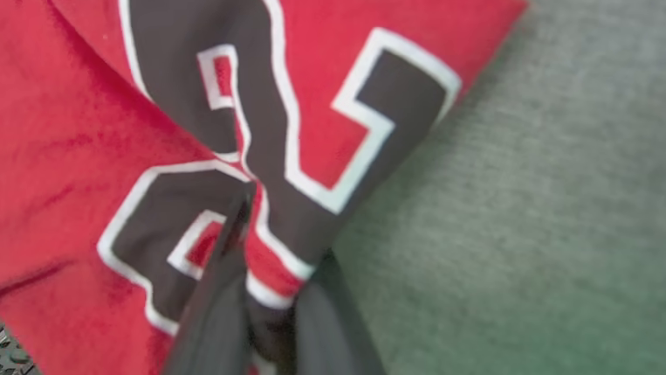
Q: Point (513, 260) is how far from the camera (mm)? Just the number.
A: 86
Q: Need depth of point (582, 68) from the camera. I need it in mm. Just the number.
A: 80
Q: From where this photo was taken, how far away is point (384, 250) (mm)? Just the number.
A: 95
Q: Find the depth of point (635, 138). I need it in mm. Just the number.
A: 78
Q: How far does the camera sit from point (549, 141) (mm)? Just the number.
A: 82
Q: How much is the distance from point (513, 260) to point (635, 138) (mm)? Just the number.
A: 29
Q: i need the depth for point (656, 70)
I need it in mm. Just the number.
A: 76
